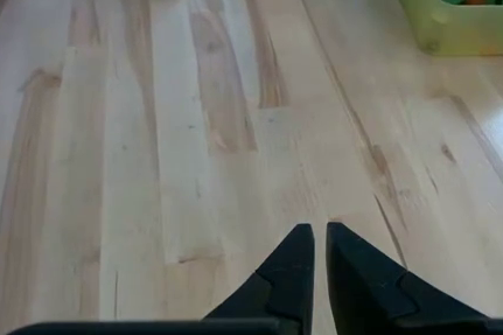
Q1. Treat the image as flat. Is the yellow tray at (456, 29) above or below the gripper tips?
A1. above

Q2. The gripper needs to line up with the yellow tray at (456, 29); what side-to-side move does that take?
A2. right: 0.163 m

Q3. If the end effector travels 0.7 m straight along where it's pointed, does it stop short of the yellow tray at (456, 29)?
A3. no

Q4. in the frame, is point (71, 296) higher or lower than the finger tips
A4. lower

